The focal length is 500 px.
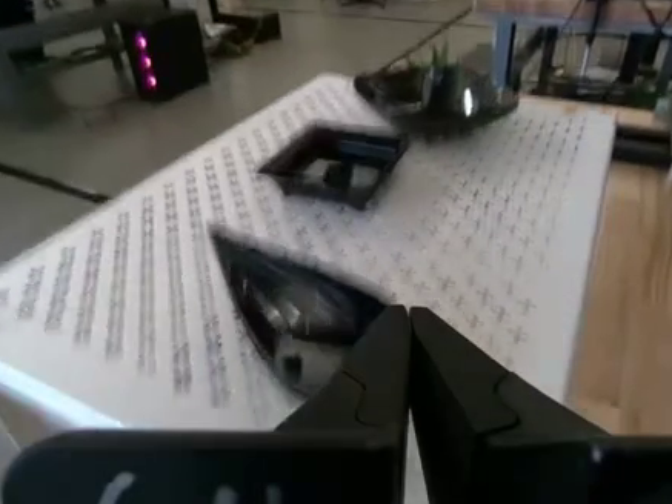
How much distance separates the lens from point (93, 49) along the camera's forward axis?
339.5 centimetres

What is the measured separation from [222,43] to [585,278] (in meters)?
3.973

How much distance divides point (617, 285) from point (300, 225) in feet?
1.056

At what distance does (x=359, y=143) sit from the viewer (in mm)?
272

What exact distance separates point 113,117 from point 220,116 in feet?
2.150

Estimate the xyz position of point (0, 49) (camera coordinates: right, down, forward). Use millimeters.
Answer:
(-1873, -1134, 2890)

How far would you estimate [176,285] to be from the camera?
0.694ft

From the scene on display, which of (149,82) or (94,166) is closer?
(94,166)

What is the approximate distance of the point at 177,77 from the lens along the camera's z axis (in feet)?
10.684

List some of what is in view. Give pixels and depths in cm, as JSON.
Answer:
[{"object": "teardrop plate", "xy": [283, 308], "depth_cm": 17.5}]

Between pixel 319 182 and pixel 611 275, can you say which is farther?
pixel 611 275

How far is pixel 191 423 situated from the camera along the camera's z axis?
0.516 feet

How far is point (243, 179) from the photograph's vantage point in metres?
0.282

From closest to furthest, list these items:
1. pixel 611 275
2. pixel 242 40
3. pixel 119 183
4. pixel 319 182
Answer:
pixel 319 182
pixel 611 275
pixel 119 183
pixel 242 40

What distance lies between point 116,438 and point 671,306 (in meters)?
0.464

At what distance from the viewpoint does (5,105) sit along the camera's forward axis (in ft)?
10.724

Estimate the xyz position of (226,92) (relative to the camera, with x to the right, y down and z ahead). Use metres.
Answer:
(-0.687, -1.011, 3.203)

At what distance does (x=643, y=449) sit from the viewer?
34 mm
